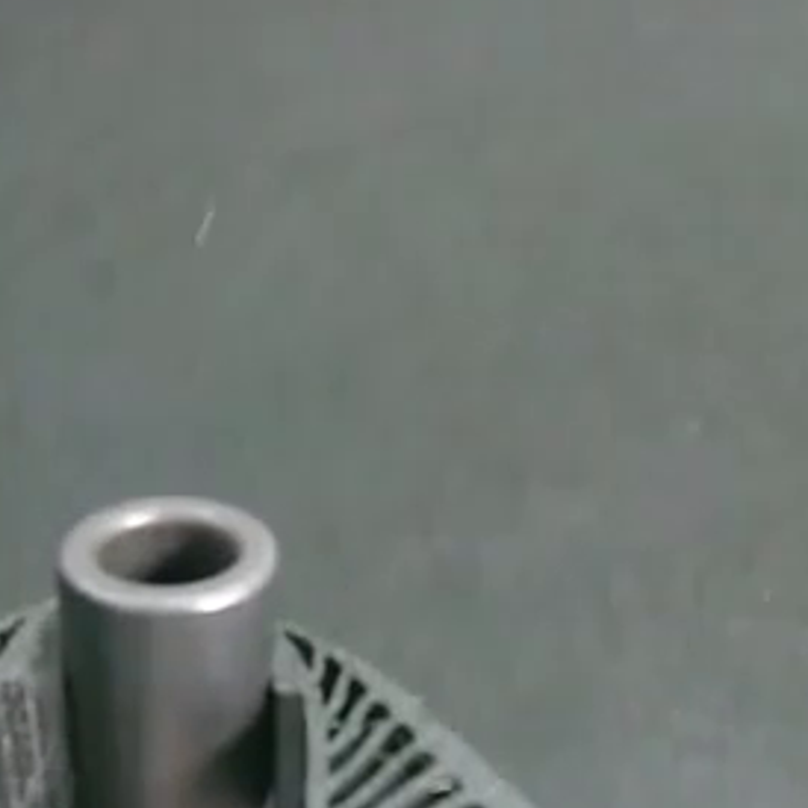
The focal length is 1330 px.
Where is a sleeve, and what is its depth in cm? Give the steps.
Pixel: (163, 759)
Edge pixels: (66, 713), (263, 713)
Span in pixels = 263 − 66 = 197 px
True span ≈ 1.8 cm
Distance = focal length × true span / span in pixels = 1330 × 1.8 / 197 = 12.2 cm
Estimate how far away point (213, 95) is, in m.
0.26
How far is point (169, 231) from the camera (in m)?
0.24
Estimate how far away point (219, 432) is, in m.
0.22
